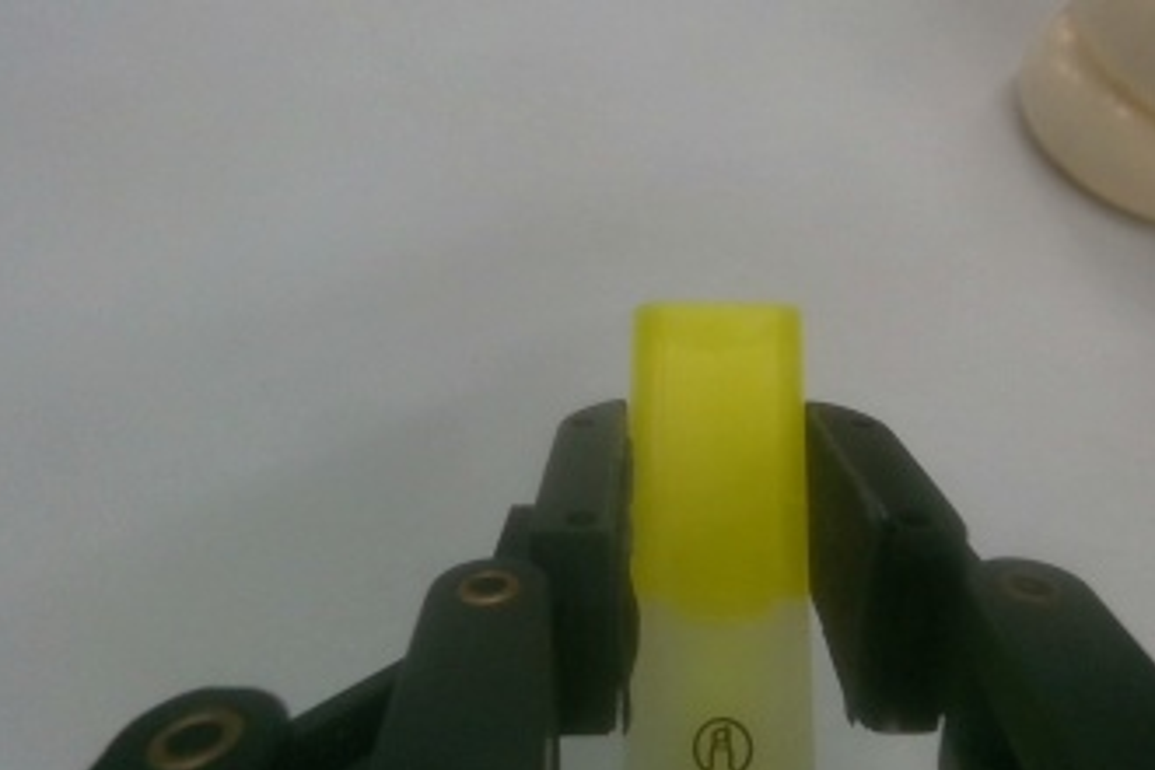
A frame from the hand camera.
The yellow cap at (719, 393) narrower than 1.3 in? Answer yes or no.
yes
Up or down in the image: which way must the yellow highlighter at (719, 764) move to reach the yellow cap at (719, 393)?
up
